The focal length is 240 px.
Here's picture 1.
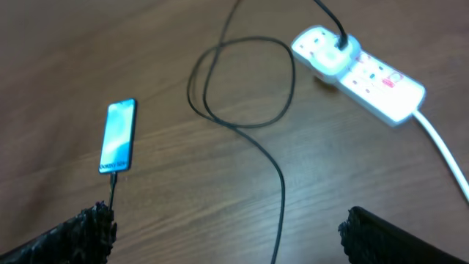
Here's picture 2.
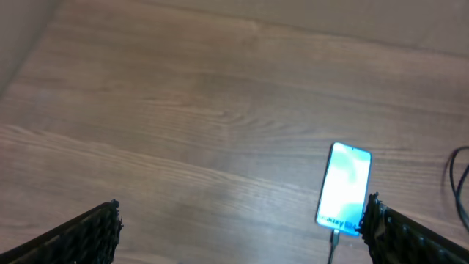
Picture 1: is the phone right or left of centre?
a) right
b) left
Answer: b
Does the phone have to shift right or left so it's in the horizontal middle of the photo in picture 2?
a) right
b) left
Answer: b
